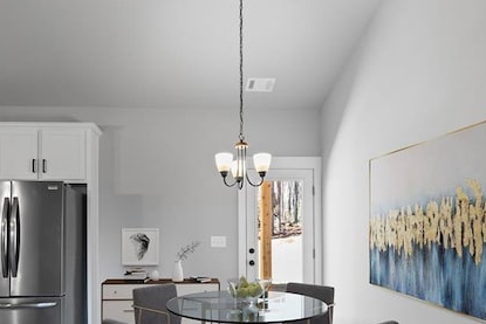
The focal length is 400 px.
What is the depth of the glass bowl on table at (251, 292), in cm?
264.8
